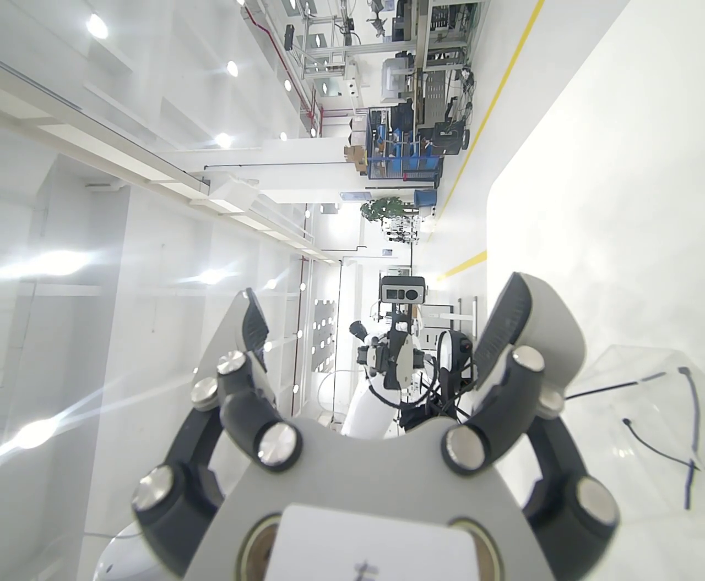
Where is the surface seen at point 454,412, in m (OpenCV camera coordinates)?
(0.761, 1.326, 2.299)

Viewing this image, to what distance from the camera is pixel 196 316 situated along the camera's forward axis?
452.3 cm

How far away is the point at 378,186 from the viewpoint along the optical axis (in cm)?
540.6

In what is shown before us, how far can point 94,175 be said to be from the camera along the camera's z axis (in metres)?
3.568

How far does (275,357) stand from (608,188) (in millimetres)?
6961

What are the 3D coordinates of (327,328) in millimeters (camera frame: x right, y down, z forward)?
(-1346, 1643, 7128)

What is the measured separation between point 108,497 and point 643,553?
5605 mm

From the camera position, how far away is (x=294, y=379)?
6.814 metres

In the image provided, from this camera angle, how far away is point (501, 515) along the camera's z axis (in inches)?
1.88

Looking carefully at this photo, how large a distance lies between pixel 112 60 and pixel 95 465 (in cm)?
541.3

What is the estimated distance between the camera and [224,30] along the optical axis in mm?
4681

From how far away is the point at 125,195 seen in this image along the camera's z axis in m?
3.822

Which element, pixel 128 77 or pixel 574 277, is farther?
pixel 128 77

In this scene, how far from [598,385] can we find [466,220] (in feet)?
10.652

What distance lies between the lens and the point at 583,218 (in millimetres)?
283

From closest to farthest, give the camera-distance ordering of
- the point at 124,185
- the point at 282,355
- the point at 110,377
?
the point at 110,377, the point at 124,185, the point at 282,355

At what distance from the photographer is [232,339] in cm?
9.0

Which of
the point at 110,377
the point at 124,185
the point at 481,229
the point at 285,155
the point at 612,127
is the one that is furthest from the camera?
the point at 285,155

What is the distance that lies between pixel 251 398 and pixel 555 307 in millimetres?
97

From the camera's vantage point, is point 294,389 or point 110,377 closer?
point 110,377

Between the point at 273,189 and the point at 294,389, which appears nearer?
the point at 273,189

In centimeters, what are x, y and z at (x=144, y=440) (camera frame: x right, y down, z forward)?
(-340.5, 250.4, 363.1)

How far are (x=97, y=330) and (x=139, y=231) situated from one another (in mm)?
1549
